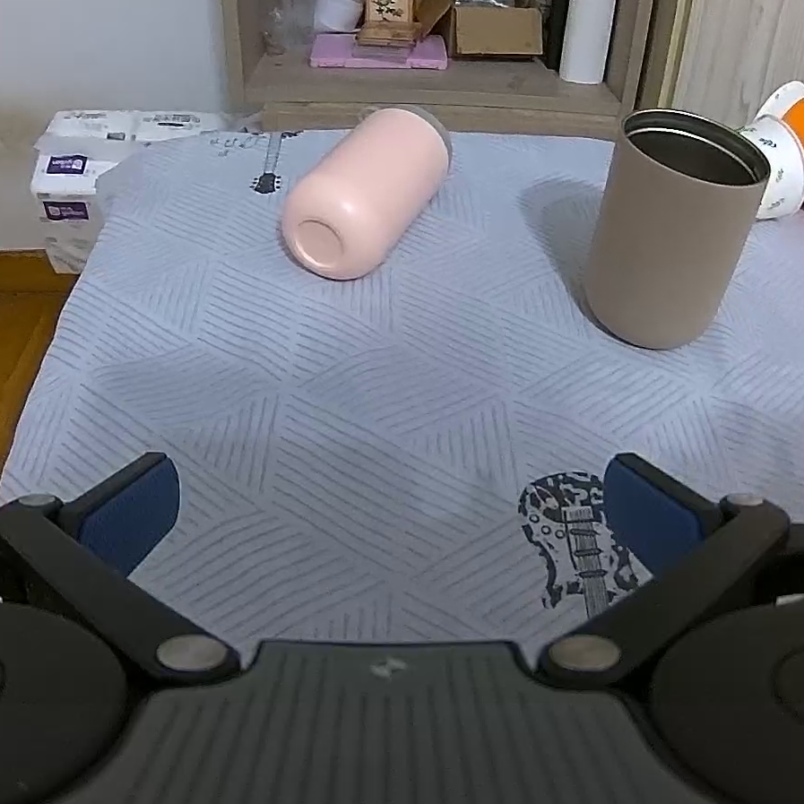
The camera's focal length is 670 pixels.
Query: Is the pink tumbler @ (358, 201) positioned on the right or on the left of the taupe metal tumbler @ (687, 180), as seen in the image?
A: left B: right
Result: A: left
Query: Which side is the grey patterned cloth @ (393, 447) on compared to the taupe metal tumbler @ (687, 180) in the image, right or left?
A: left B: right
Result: A: left
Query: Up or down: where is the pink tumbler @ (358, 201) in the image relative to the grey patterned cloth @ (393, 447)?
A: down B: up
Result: B: up
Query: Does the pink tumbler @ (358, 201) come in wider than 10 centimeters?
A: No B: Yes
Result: A: No
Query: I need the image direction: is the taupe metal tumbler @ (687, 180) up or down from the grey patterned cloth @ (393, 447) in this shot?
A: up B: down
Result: A: up
